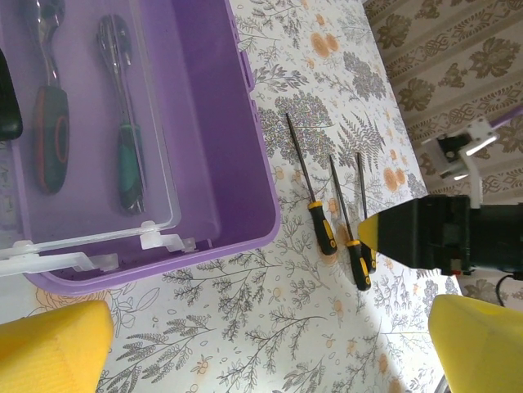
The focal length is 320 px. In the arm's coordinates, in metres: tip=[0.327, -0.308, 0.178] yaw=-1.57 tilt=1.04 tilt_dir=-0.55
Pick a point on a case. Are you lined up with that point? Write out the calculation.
Case: at (221, 123)
Where the gripper would land if lowered straight down: (108, 319)
Gap right in the image ≈ 0.054 m
Gap up in the image ≈ 0.152 m
Image right, in the arm's axes = (cos(yaw), sin(yaw)) = (cos(-1.57), sin(-1.57)) = (0.001, -1.000)
Image up, in the arm's axes = (-sin(yaw), cos(yaw)) = (1.000, 0.001)
Move = gap right × image right + gap up × image up = 0.054 × (0.001, -1.000) + 0.152 × (1.000, 0.001) = (0.152, -0.054) m
New position = tip + move = (0.327, -0.308) + (0.152, -0.054) = (0.479, -0.362) m
Length of the move = √(0.152² + (-0.054)²) = 0.161 m
Lined up (within 0.02 m)? 0.161 ≥ 0.02, so no
